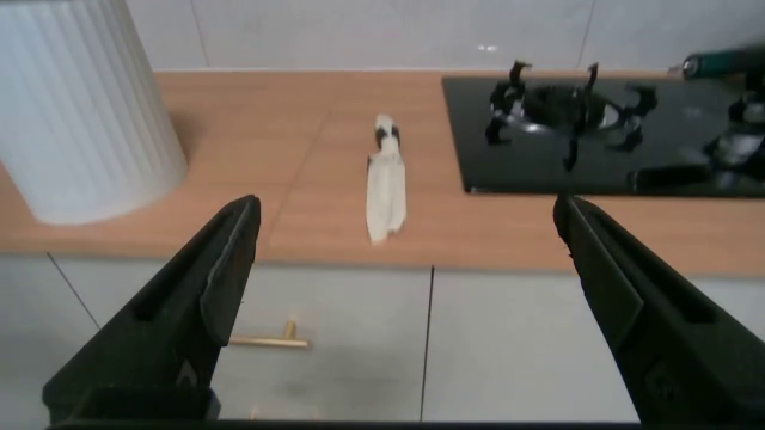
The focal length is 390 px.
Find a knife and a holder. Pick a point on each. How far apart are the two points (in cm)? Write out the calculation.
Knife: at (386, 192), depth ~ 41.1 cm
Holder: at (84, 112), depth ~ 34.4 cm
Gap across the image ~ 27.9 cm
Depth gap = 41.1 - 34.4 = 6.7 cm
Total distance = sqrt(gap across the image**2 + depth gap**2) = sqrt(27.9**2 + 6.7**2) = 28.7 cm
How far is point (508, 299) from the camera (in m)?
0.415
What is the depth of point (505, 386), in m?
0.545
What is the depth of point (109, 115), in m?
0.362
